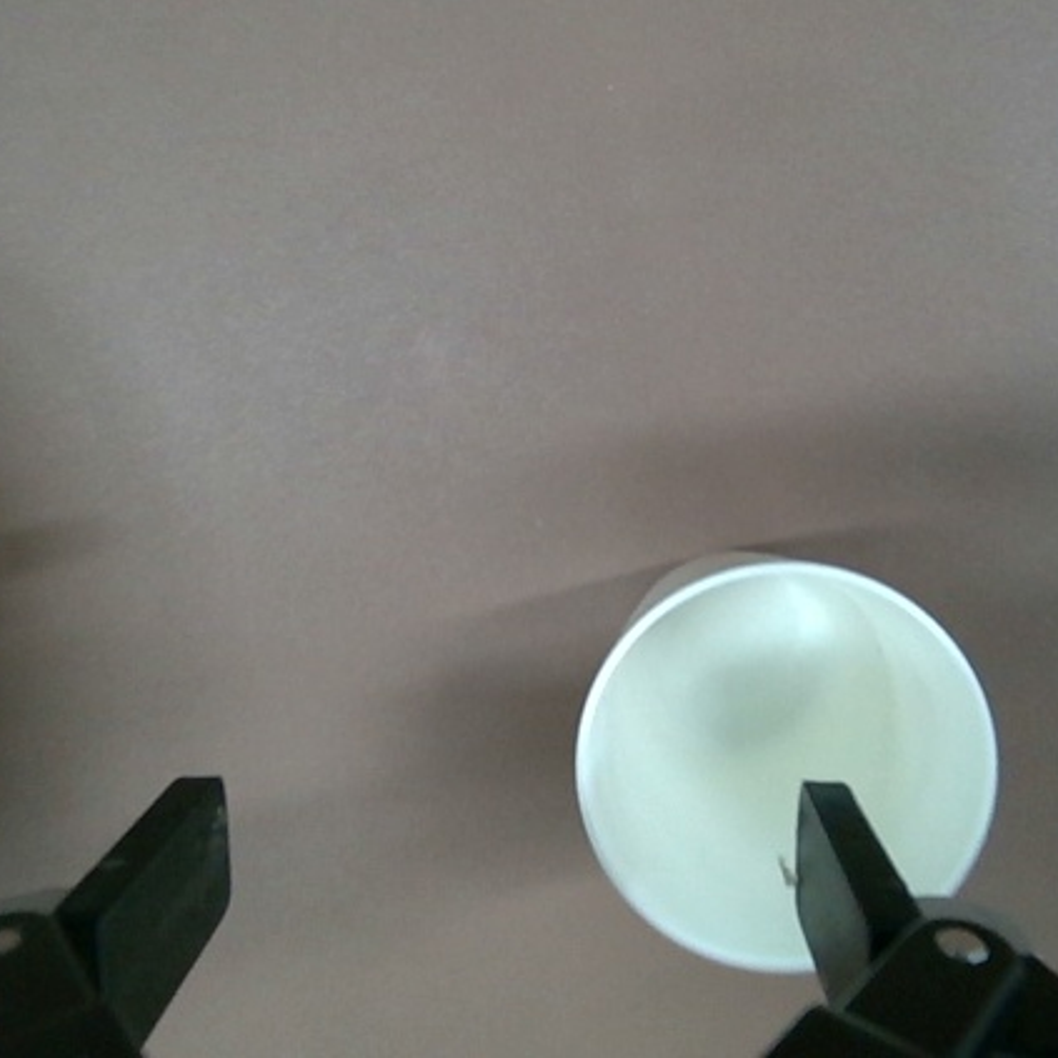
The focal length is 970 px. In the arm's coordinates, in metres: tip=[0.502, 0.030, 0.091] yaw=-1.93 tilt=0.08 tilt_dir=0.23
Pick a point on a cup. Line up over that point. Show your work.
Cup: at (761, 671)
Going straight down, the gripper lands at: (551, 691)
Offset right in the image ≈ 0.057 m
Offset up in the image ≈ 0.005 m
Image right, in the arm's axes = (cos(yaw), sin(yaw)) = (cos(-1.93), sin(-1.93)) = (-0.352, -0.936)
Image up, in the arm's axes = (-sin(yaw), cos(yaw)) = (0.936, -0.352)
Move = offset right * image right + offset up * image up = 0.057 * (-0.352, -0.936) + 0.005 * (0.936, -0.352) = (-0.015, -0.055) m
Target = tip + move = (0.502, 0.030) + (-0.015, -0.055) = (0.487, -0.025) m
Distance to move = sqrt((-0.015)^2 + (-0.055)^2) = 0.057 m
Already lined up (within 0.02 m)? 0.057 >= 0.02, so no
